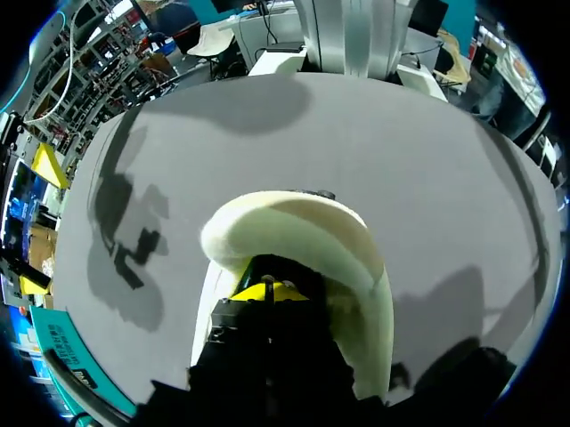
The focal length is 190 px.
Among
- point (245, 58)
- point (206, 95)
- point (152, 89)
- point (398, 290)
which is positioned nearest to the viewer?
point (398, 290)

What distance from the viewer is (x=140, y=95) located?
167.7cm

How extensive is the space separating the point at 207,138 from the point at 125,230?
0.180 metres

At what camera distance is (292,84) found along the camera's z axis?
0.225m

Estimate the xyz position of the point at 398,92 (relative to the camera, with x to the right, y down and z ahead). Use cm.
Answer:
(17.6, -17.5, 19.0)

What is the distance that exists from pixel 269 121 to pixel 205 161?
0.090 meters

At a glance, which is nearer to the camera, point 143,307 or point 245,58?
point 143,307

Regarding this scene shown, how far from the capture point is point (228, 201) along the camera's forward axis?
0.601ft

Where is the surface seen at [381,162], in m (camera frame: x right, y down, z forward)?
(0.104, -0.050, 0.164)

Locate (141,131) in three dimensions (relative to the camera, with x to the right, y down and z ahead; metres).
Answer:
(-0.277, -0.165, 0.281)

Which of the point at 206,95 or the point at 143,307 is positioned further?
the point at 206,95

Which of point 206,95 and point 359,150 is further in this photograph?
point 206,95

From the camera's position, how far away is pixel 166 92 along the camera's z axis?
1.766 m

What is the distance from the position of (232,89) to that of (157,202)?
206mm

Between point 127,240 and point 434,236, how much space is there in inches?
14.27

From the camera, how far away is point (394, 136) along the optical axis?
170 mm

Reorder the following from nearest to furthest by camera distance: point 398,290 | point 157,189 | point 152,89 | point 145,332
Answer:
point 398,290
point 145,332
point 157,189
point 152,89

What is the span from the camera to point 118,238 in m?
0.206

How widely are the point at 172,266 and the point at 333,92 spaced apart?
290 mm

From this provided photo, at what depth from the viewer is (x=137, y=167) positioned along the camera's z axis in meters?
0.242

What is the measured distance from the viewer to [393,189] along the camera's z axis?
154 mm

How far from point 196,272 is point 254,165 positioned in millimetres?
124

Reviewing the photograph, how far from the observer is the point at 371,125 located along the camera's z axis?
0.179m
